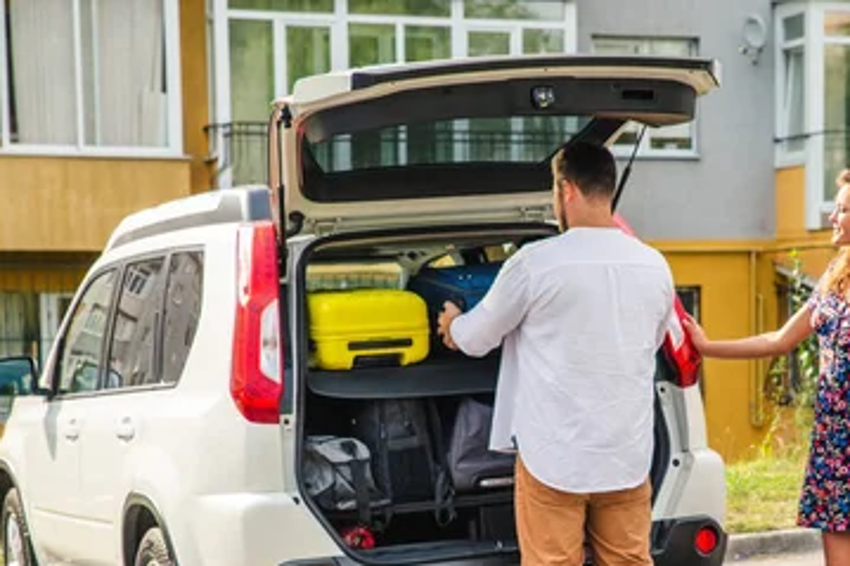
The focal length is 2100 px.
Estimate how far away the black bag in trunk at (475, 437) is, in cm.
753.1
